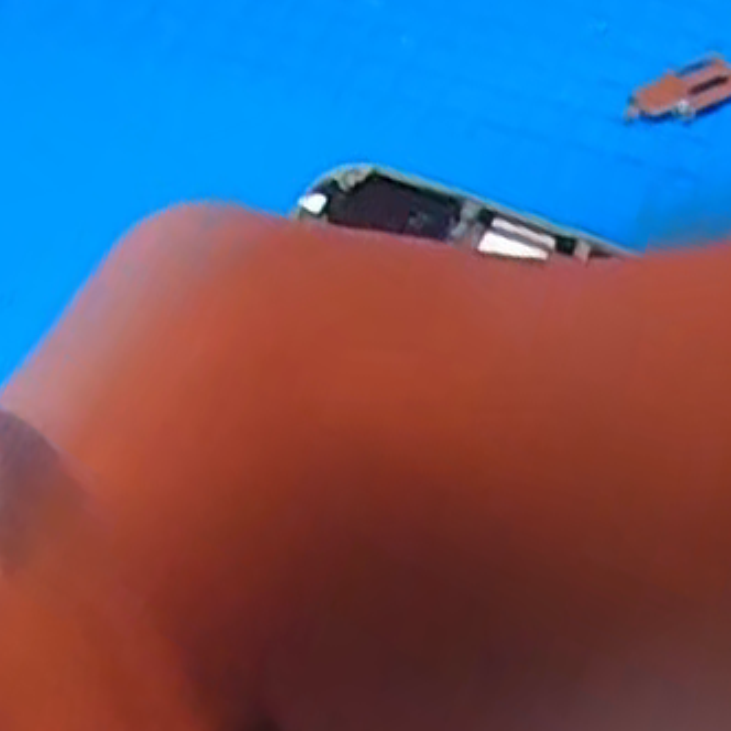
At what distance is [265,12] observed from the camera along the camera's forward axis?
10.43 inches

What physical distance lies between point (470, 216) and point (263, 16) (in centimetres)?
6.5

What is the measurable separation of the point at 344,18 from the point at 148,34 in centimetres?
3.4

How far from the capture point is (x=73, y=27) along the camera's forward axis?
0.268 metres

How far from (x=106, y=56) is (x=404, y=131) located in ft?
0.181

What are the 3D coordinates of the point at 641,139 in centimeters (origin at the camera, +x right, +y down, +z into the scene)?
(4.5, -3.7, 24.1)

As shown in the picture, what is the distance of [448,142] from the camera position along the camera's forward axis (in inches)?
9.68

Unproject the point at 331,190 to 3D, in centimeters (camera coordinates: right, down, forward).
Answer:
(-0.5, -2.6, 22.9)

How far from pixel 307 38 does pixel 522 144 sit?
0.145 ft

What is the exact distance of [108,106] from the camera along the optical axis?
10.12 inches

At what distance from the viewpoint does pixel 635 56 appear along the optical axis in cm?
25.4

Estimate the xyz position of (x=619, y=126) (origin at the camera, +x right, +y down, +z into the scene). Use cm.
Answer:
(4.1, -3.9, 24.3)

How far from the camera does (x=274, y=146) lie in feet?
0.820

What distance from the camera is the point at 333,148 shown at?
0.249 m

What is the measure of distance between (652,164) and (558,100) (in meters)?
0.021

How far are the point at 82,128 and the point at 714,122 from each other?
0.105m

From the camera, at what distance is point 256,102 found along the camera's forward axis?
0.833ft

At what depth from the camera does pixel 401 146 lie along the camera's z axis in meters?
0.247
